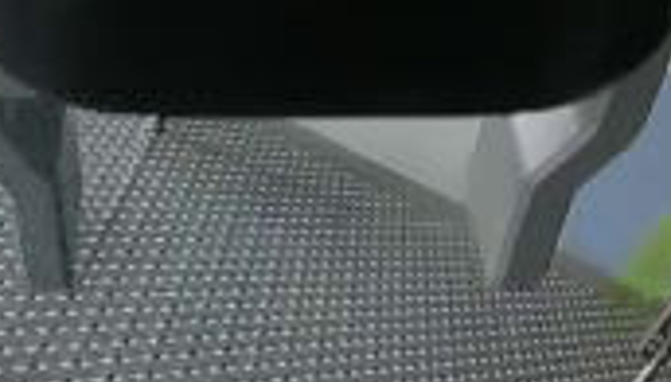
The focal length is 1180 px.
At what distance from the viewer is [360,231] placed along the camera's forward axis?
38.09 inches

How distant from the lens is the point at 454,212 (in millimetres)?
1102

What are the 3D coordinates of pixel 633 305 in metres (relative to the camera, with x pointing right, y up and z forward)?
(0.267, -0.105, 1.113)

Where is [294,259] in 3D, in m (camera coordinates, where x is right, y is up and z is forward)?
(-0.030, -0.050, 0.865)

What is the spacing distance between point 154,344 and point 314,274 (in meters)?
0.199

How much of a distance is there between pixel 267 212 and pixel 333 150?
0.650 feet

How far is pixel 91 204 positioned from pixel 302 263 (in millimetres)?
165

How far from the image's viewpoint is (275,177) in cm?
97.8

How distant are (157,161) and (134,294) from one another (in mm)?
198

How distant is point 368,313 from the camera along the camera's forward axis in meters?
0.848

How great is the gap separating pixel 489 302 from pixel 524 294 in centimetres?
6.2

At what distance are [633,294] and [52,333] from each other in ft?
2.154

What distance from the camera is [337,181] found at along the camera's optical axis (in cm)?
103.7

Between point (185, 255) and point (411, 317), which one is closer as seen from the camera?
point (185, 255)

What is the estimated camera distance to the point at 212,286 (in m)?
0.772

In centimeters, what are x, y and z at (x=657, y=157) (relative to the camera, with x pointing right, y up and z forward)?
(37.9, 3.9, 147.5)

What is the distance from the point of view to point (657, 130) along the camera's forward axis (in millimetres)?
1501

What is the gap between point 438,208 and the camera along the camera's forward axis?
3.578ft

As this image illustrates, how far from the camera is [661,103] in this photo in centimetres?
153.1
